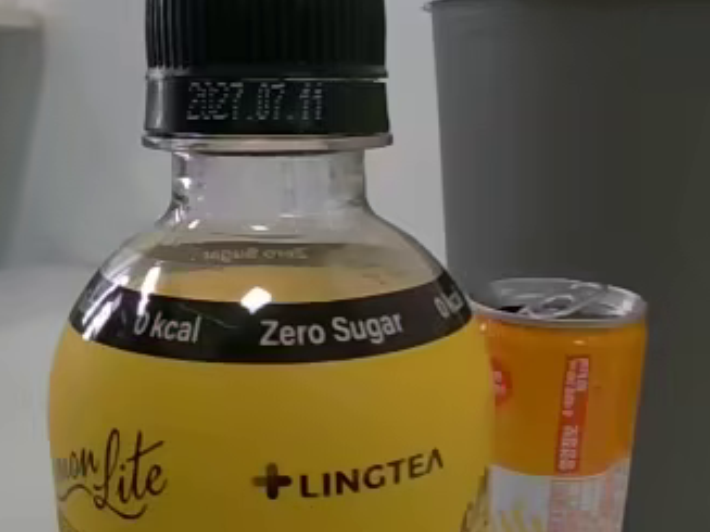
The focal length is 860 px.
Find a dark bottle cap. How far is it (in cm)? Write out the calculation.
Position in the image: (261, 40)
Edge pixels: (148, 45), (383, 45)
Apparent size = 383 - 148 = 235 px
Actual size ≈ 3.1 cm
Distance from the camera = focal length · actual size / apparent size = 860 · 3.1 / 235 = 11.3 cm
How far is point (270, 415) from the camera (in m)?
0.097
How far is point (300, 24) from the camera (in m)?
0.105
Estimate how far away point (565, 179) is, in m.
0.321
